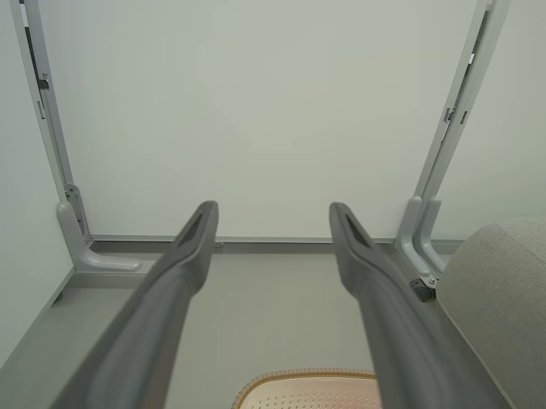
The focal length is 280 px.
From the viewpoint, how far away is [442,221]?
89.5 centimetres

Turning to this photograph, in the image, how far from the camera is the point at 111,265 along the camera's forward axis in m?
0.662

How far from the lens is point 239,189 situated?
749mm

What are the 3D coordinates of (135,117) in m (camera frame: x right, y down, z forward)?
(-0.317, -0.201, 0.623)

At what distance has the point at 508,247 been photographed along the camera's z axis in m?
0.501

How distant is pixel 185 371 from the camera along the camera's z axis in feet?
1.822

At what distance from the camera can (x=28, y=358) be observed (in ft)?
1.754

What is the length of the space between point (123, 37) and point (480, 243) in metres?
0.837

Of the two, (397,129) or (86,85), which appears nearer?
(86,85)

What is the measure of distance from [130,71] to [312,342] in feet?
2.380

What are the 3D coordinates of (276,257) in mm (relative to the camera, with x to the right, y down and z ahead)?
(12, 167, 883)

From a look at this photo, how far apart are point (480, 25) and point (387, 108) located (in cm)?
28.0

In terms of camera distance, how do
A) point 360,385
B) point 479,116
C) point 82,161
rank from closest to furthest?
point 360,385, point 82,161, point 479,116

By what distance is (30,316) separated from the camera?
50.0cm

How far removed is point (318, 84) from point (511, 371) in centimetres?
65.5

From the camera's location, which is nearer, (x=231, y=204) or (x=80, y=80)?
(x=80, y=80)

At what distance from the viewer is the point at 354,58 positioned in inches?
24.73

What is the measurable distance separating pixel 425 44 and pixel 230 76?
458mm

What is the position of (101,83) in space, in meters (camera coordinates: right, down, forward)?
(-0.374, -0.266, 0.579)

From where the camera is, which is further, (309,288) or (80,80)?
(309,288)

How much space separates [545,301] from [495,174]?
0.540m

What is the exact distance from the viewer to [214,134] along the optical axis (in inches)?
26.30

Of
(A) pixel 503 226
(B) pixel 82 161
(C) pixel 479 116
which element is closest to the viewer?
(A) pixel 503 226
